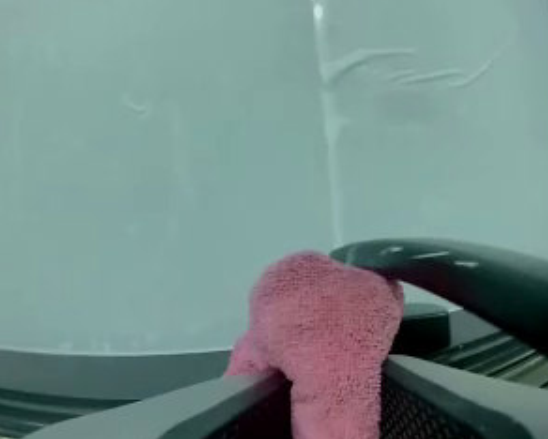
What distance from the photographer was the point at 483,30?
8.24 inches

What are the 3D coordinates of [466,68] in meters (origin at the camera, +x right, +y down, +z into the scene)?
(0.173, -0.141, 0.204)

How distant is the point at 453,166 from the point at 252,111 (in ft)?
0.53

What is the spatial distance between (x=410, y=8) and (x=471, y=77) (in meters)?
0.09

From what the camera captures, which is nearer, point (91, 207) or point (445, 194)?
point (91, 207)

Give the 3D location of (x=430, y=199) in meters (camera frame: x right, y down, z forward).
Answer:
(0.119, -0.015, 0.194)

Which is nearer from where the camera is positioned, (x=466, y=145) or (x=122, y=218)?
(x=122, y=218)

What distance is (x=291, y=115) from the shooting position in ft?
0.60

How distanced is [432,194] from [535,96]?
0.20m

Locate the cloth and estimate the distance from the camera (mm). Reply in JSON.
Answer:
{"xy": [323, 387], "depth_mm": 85}

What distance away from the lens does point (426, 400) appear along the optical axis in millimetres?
64

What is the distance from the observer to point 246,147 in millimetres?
179

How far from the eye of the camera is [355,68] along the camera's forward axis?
190 mm

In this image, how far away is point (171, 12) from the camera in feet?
0.58

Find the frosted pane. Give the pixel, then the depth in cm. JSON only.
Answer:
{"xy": [201, 87], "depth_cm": 17.7}

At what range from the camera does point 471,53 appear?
0.21m

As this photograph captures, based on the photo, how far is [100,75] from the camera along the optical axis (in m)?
0.17

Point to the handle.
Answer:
[500, 282]
